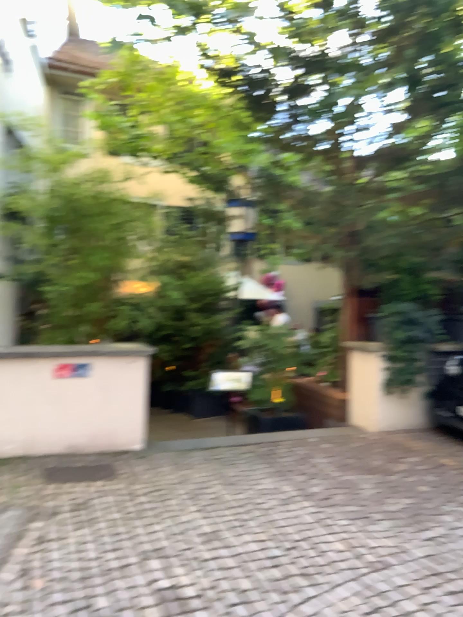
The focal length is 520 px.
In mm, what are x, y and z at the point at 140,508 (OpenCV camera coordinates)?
(-589, 1344, 3375)

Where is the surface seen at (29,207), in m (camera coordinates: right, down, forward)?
(-1.82, -0.85, 4.70)

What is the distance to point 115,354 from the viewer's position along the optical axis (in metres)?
4.57

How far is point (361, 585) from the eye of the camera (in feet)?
8.73

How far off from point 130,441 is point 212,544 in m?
1.81

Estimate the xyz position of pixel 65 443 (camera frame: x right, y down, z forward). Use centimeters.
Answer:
(-140, 120, 441)

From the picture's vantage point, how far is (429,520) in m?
3.50

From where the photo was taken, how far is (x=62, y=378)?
4.37m

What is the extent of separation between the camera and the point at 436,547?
3127 millimetres

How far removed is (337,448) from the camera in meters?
4.90

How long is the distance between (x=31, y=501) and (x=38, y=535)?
49 cm

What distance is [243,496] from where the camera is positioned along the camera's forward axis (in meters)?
3.69

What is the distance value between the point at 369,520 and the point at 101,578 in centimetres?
179

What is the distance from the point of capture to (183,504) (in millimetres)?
3494

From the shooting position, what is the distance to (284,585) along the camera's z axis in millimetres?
2625
